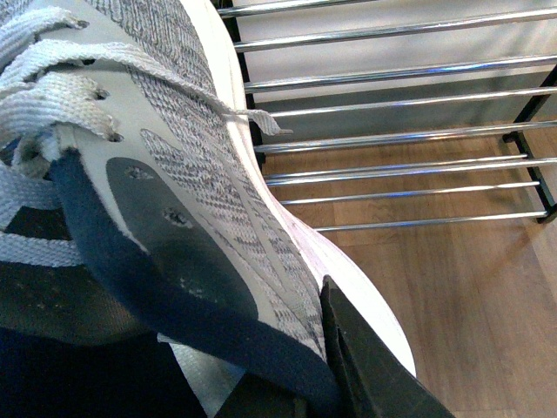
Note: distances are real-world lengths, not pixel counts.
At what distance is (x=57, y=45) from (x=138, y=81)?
1.8 cm

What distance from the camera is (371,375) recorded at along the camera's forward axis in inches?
2.51

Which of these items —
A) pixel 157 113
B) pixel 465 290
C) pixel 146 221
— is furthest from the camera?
pixel 465 290

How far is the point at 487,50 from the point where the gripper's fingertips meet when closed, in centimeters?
56.1

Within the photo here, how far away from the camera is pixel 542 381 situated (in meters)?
0.498

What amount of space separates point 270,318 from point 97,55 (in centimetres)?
6.9

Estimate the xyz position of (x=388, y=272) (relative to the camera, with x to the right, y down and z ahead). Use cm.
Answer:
(18.9, 9.9, 59.3)

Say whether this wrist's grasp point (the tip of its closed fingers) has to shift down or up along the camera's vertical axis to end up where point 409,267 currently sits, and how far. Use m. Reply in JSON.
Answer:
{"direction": "down", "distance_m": 0.070}

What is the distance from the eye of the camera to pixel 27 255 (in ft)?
0.289

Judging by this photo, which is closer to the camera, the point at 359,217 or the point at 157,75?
the point at 157,75

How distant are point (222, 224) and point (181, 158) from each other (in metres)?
0.018

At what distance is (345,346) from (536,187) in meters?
0.696

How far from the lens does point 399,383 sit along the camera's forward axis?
6.2 centimetres

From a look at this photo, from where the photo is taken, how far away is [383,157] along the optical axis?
64.7cm

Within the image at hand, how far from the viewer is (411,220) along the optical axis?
0.611 metres

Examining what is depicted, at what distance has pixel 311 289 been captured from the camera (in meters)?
0.089

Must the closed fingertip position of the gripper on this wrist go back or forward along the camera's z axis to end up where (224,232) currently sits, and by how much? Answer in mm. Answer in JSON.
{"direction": "back", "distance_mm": 27}

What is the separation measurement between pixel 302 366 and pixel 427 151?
2.157 feet

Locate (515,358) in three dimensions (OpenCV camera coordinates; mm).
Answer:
(354, 215, 513)

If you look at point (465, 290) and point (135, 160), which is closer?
point (135, 160)

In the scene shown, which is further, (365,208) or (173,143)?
(365,208)

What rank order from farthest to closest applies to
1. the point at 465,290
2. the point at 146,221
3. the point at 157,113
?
1. the point at 465,290
2. the point at 157,113
3. the point at 146,221

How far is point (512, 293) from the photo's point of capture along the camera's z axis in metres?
0.553

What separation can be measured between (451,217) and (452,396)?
0.284 metres

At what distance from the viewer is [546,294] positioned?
0.546 meters

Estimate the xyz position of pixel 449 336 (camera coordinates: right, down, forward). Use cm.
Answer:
(26.7, 19.1, 53.6)

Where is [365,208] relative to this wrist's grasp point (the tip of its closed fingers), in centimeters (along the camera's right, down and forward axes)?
(14.9, -3.1, 53.1)
